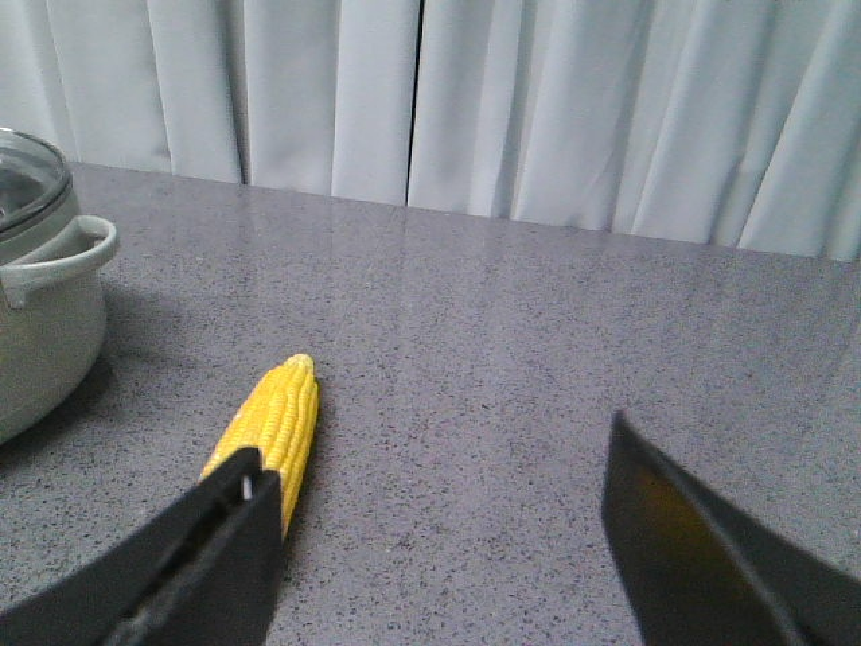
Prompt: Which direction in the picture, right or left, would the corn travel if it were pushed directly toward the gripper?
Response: right

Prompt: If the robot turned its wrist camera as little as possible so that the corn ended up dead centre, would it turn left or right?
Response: left

